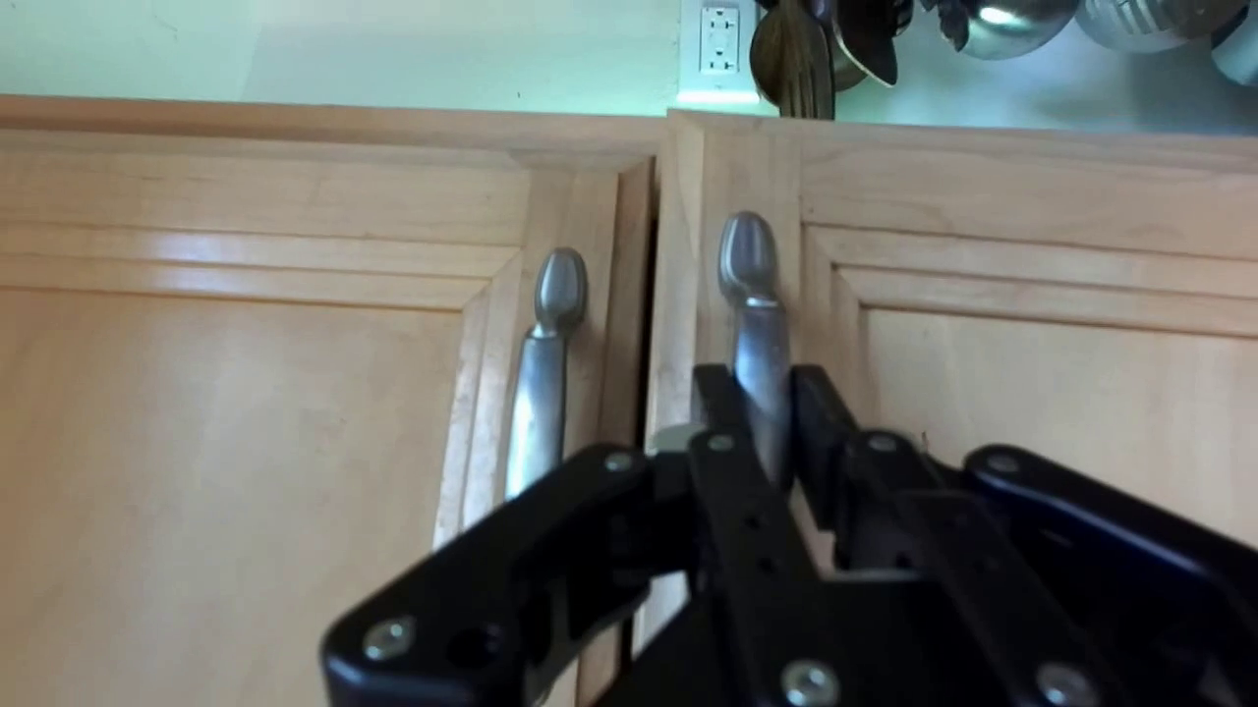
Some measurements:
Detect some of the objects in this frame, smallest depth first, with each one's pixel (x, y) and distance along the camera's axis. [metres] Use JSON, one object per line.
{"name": "wooden cabinet door", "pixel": [1089, 304], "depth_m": 0.208}
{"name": "wooden cabinet door", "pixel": [250, 386], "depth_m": 0.226}
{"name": "white electrical outlet", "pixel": [715, 35], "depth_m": 0.630}

